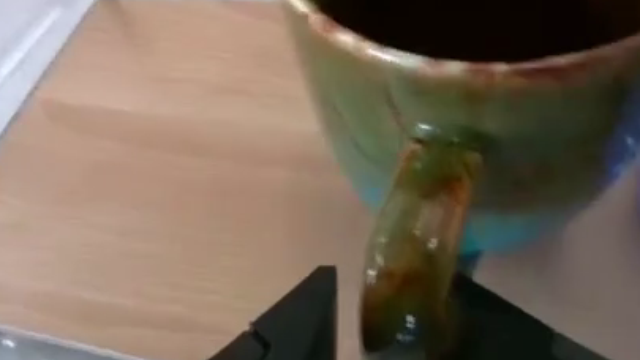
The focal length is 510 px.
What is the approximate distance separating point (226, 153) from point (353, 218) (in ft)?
0.236

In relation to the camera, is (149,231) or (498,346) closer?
(498,346)

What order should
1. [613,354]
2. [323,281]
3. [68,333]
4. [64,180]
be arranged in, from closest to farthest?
1. [323,281]
2. [613,354]
3. [68,333]
4. [64,180]

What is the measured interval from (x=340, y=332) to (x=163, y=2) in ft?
0.739

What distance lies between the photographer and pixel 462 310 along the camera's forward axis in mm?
83

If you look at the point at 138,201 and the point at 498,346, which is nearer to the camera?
the point at 498,346

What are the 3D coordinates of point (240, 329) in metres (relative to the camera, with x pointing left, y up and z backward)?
(0.032, -0.062, -0.209)

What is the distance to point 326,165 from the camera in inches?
9.58

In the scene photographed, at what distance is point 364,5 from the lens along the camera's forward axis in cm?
13.1

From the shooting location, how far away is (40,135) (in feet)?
0.899

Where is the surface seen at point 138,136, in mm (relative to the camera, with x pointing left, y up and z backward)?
(92, 22, -265)

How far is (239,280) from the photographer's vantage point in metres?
0.220

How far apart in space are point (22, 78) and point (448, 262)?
39.2cm

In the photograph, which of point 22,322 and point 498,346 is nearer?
point 498,346

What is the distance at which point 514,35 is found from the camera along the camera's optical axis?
14.0 cm

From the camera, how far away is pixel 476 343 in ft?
0.251

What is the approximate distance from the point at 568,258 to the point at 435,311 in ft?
0.482

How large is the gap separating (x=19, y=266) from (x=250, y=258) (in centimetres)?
10.7

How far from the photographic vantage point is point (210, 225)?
0.770ft

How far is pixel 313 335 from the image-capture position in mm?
72

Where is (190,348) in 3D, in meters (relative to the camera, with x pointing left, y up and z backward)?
(0.053, -0.069, -0.208)

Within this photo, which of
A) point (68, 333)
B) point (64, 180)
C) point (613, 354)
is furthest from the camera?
point (64, 180)

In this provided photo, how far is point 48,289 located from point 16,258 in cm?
2.5
